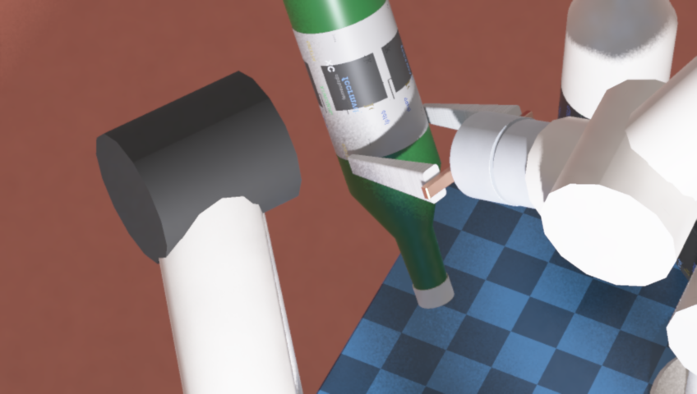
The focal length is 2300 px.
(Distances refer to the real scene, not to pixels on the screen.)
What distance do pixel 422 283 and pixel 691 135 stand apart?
0.372 metres

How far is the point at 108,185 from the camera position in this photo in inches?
52.25

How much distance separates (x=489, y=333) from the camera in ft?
6.344

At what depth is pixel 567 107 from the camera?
6.226 ft

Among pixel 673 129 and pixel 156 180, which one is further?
pixel 673 129

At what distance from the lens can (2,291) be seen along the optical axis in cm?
301.1

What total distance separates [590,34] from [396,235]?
0.221 metres

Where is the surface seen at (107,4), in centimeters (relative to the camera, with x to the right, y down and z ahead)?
(-35.1, -28.0, 334.9)

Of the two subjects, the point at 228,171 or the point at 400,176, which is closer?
the point at 228,171

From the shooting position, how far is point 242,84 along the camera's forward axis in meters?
1.300

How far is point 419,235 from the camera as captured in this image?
5.957 ft

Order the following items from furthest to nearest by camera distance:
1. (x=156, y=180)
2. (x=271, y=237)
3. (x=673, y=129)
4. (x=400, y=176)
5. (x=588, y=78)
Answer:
(x=271, y=237), (x=588, y=78), (x=400, y=176), (x=673, y=129), (x=156, y=180)

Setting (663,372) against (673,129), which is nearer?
(673,129)

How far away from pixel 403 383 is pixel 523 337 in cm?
11.2

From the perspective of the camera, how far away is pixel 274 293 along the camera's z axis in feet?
4.237

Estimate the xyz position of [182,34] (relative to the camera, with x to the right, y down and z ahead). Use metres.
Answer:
(-0.239, -0.235, 3.310)

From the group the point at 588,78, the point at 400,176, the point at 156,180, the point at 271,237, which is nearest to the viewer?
the point at 156,180

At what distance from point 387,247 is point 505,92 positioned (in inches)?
12.84

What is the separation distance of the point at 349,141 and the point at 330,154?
1.398 metres

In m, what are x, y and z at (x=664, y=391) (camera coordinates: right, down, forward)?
(0.254, 0.157, 1.852)

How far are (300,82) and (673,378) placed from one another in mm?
1459

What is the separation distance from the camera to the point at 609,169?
1.542 meters

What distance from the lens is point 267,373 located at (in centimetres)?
126.9
